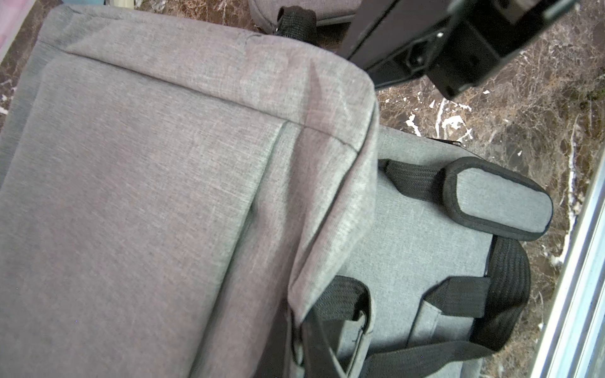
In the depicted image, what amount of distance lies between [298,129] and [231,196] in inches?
1.63

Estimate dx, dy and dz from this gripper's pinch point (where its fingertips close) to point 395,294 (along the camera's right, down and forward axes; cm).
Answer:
(9.4, 4.6, 10.8)

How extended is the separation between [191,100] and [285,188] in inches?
2.77

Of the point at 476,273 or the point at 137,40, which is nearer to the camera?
the point at 137,40

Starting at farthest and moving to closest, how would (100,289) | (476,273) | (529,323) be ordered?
(529,323), (476,273), (100,289)

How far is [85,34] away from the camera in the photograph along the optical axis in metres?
0.15

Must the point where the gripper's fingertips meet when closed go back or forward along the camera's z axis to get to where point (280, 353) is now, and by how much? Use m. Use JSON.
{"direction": "back", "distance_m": 0.032}

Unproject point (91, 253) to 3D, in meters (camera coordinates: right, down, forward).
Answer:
(-0.108, 0.032, 0.111)

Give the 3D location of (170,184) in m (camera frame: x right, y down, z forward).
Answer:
(-0.062, -0.002, 0.104)

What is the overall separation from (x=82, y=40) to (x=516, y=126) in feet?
1.44

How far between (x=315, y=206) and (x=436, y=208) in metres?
0.18

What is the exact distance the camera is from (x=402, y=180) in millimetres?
206

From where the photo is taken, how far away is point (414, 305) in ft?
0.68

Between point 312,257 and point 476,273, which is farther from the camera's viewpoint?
point 476,273

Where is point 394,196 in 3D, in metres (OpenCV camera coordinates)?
(0.095, 0.008, 0.209)

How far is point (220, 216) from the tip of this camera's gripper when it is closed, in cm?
5.2

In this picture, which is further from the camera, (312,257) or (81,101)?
(81,101)

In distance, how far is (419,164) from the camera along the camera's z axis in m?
0.22

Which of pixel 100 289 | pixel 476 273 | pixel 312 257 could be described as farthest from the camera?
pixel 476 273

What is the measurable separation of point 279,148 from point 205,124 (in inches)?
1.65

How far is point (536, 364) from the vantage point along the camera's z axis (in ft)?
0.81

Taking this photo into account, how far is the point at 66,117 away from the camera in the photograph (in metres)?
0.14

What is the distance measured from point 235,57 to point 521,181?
0.28 m

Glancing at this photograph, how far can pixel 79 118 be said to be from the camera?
5.33 inches

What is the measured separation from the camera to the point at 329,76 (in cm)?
9.2

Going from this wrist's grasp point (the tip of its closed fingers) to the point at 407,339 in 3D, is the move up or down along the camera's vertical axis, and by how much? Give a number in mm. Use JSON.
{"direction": "down", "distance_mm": 86}

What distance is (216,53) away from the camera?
0.11 meters
